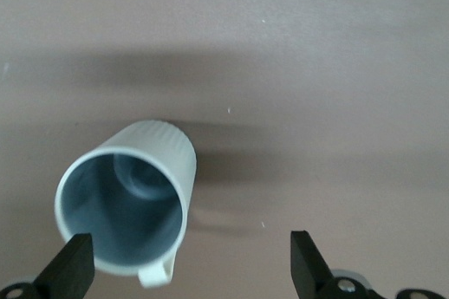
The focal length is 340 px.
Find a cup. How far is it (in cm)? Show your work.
Location: (125, 193)
Endpoints: (103, 270), (147, 120)
Size in the image = √((147 - 103)² + (270 - 120)²) = 156 px
Actual size ≈ 12.1 cm
Depth = focal length · actual size / size in the image = 340 · 12.1 / 156 = 26.4 cm
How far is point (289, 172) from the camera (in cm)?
30.3
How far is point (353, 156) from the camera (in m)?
0.30
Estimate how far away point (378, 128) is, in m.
0.29
